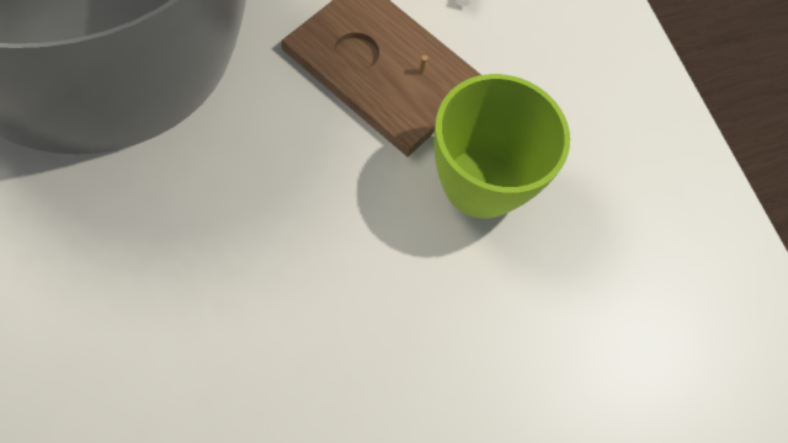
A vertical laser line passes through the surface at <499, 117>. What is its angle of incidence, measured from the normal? 77°
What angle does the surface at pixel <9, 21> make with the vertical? 90°
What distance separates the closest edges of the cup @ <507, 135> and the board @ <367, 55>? 17 millimetres
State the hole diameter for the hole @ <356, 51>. 32 millimetres
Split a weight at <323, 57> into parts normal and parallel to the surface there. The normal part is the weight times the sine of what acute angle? 90°
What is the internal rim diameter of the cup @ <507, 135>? 76 millimetres
